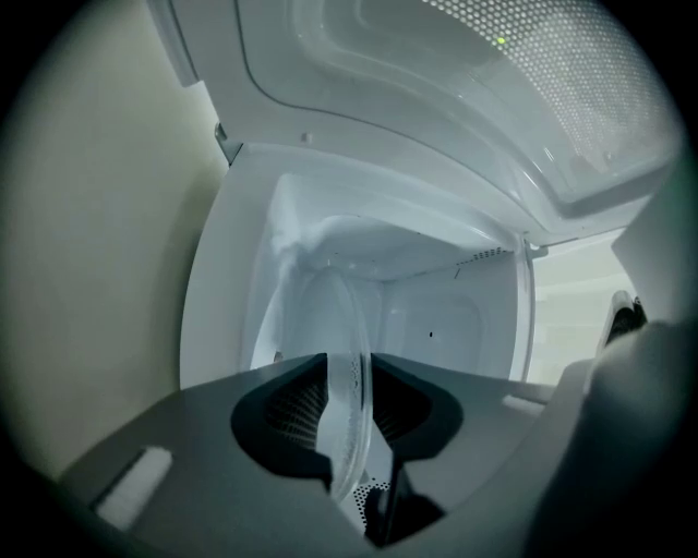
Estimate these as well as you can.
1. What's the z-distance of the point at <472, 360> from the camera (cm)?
12.7 centimetres
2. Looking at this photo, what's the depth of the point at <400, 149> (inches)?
2.4 inches
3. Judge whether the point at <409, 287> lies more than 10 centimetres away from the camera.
yes
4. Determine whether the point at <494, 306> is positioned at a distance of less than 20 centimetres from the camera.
yes
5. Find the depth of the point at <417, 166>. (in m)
0.065 metres
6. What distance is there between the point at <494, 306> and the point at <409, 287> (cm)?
14.1 centimetres
